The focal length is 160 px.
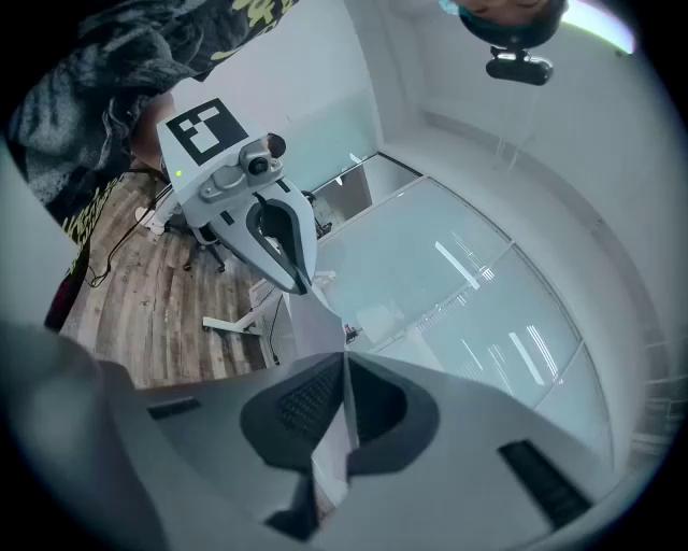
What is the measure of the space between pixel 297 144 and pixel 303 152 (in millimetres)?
102

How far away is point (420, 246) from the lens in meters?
1.06

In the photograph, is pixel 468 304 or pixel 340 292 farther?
pixel 340 292

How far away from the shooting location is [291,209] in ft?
0.48

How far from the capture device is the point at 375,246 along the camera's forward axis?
1178 mm

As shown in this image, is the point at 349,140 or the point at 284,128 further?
the point at 349,140

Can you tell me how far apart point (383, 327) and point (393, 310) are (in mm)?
126

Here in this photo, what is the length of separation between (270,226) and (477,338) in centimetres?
111.1

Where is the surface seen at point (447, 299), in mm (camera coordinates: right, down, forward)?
(630, 156, 880)

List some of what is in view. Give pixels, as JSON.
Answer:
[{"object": "sheet", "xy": [321, 324]}]

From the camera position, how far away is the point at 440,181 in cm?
118.9

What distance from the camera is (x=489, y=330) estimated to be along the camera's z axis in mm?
728

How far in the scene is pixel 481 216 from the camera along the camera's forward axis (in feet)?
3.20

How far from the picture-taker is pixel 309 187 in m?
1.72

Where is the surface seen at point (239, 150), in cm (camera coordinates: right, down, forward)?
(-8.6, -10.3, 10.2)

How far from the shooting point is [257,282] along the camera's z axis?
148.8cm

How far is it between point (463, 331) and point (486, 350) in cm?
17.7

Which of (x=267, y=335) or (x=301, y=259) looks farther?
(x=267, y=335)
